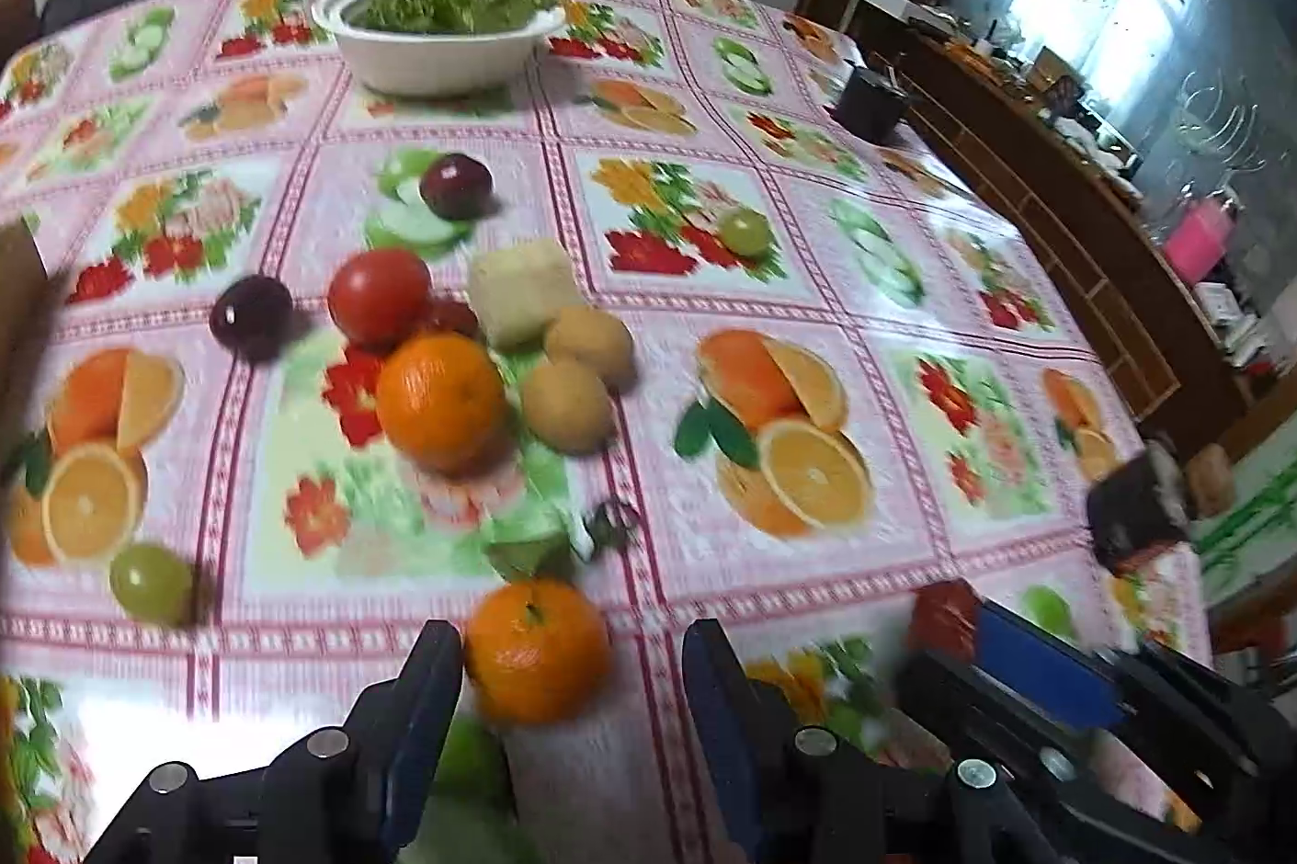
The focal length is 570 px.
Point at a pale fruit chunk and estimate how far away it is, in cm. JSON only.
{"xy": [581, 334], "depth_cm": 16.8}
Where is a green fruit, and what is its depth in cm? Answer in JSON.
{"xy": [473, 761], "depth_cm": 12.5}
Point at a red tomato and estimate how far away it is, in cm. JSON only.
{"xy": [381, 289], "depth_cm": 15.8}
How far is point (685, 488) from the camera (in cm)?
17.2
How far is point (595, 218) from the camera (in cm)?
22.9
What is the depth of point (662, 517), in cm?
16.6
